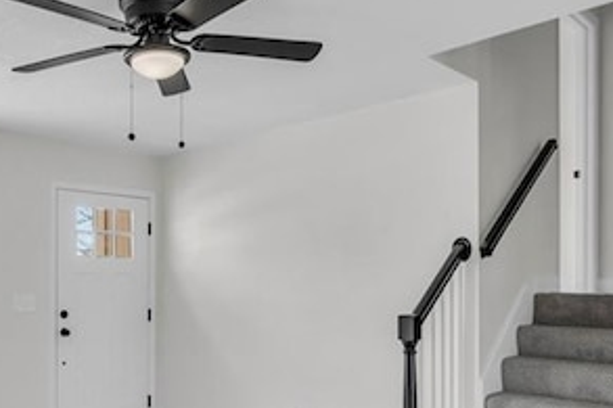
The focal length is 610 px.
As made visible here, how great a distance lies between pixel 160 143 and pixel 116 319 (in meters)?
1.52

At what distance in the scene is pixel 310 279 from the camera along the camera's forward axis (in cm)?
440

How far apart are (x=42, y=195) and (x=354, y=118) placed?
7.77ft

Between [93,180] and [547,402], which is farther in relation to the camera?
[93,180]

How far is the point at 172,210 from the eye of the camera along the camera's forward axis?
5379 mm

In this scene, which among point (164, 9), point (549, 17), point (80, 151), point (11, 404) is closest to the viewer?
point (164, 9)

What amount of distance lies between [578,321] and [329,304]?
147 cm

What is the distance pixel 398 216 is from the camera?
407 cm

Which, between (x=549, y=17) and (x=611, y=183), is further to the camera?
(x=611, y=183)

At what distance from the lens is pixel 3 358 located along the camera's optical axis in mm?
4087

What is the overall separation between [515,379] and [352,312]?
3.35 ft

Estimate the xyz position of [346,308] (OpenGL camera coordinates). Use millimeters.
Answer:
(248, -714, -4207)

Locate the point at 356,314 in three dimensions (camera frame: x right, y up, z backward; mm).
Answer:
(312, -746, -4152)

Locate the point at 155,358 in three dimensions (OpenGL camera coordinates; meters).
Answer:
(-1.35, -1.39, -5.26)

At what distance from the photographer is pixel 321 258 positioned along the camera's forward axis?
4.37 m

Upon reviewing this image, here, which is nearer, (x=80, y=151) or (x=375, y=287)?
(x=375, y=287)

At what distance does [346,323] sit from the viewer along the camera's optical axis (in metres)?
4.19

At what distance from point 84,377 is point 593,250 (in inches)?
148

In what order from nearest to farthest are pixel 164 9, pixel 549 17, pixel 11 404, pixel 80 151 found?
pixel 164 9
pixel 549 17
pixel 11 404
pixel 80 151

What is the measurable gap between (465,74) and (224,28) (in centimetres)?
148

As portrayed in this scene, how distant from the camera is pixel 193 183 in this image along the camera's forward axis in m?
5.24

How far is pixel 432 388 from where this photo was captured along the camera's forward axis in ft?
11.7

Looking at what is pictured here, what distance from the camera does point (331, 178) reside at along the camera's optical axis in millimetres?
4397
